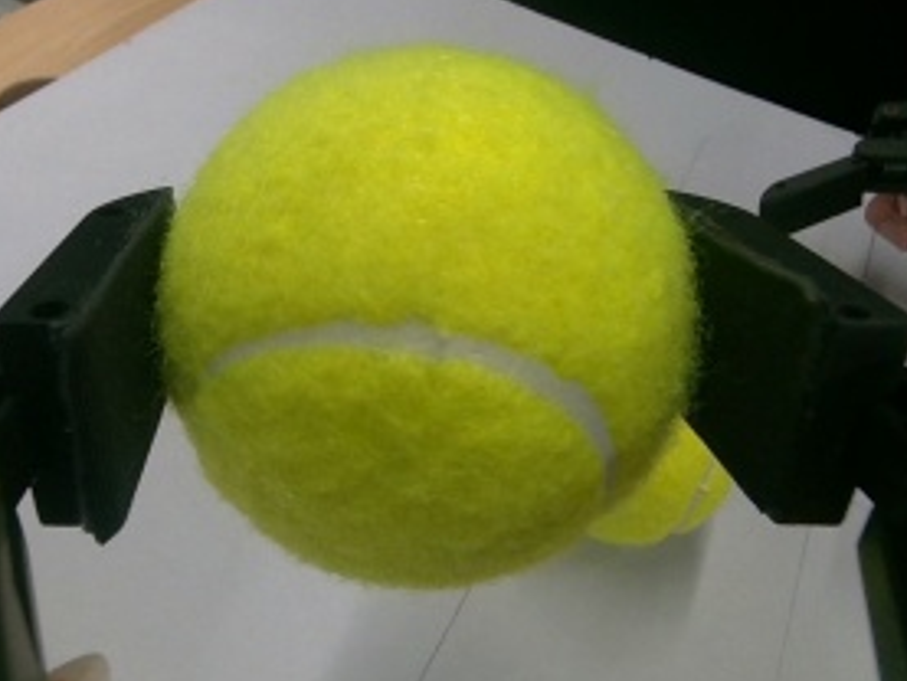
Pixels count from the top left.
How much jaw opening does the tennis ball located at <427, 276> require?
[1] 15 mm [2] 64 mm [3] 24 mm [4] 39 mm
2
what is distance of the tennis ball located at <427, 276> to the camera
[1] 119 mm [2] 72 mm [3] 43 mm [4] 26 mm
2
